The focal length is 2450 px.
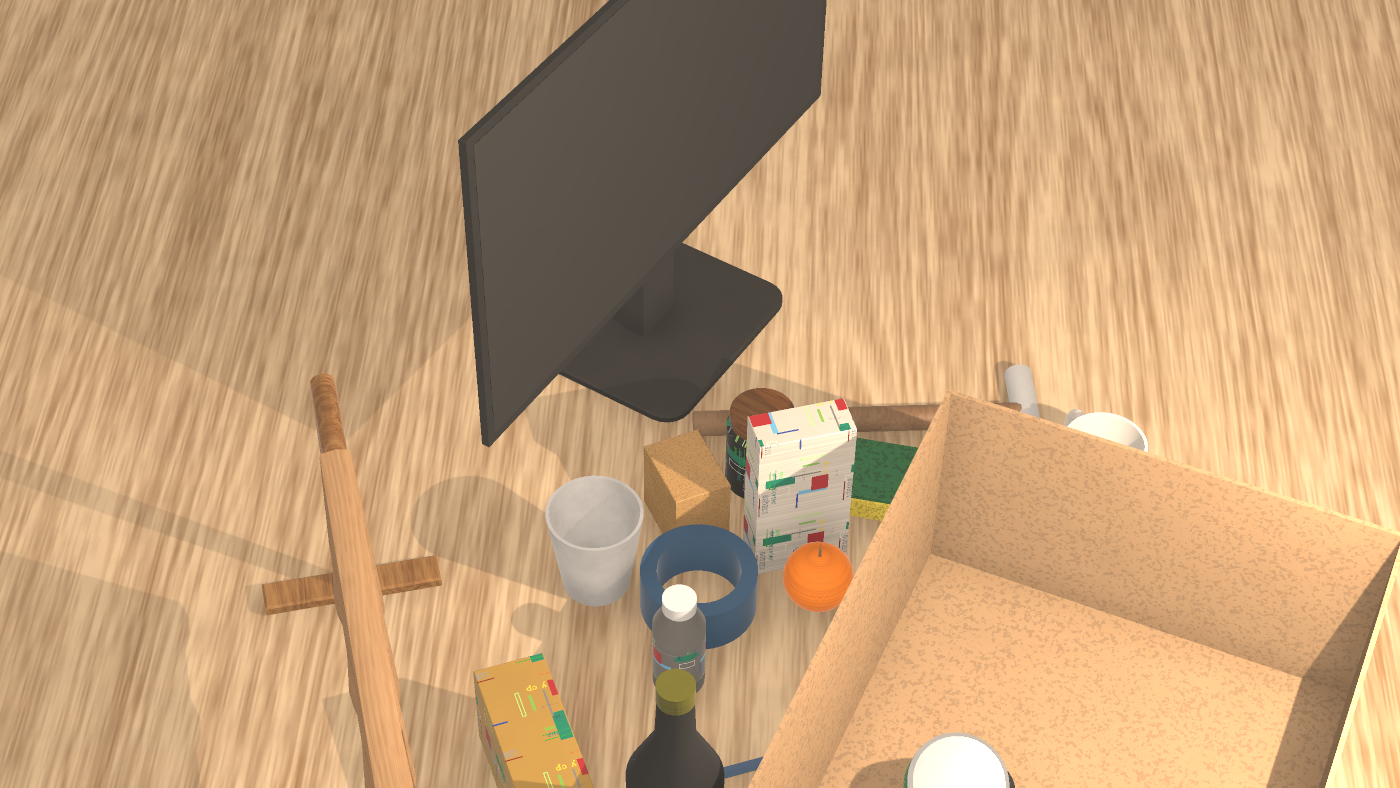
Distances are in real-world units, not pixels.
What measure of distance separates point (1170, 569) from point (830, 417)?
0.327 metres

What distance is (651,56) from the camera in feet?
7.133

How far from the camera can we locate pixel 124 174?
261.1cm

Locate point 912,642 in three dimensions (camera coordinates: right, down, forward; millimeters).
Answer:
(191, 223, 2194)

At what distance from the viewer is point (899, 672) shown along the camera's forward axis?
217.1cm

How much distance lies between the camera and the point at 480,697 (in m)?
2.047

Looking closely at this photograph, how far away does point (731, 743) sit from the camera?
2.120 m

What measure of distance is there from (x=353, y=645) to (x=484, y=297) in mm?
380

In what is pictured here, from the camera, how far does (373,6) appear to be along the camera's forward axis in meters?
2.812

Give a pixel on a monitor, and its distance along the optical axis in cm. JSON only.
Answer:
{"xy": [625, 198], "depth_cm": 224.9}

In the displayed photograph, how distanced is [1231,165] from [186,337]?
112.2 cm

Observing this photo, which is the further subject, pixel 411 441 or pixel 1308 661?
pixel 411 441

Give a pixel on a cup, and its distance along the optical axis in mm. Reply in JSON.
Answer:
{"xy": [595, 526], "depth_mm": 2236}

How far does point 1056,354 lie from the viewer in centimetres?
244.6

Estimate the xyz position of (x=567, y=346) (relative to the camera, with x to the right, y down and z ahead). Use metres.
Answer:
(-0.123, -0.044, 2.272)

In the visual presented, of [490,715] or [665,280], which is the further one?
[665,280]

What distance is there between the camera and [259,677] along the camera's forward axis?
2.162 meters

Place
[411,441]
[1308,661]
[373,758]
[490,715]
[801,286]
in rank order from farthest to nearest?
[801,286]
[411,441]
[1308,661]
[490,715]
[373,758]

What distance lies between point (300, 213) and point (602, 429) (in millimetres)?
445
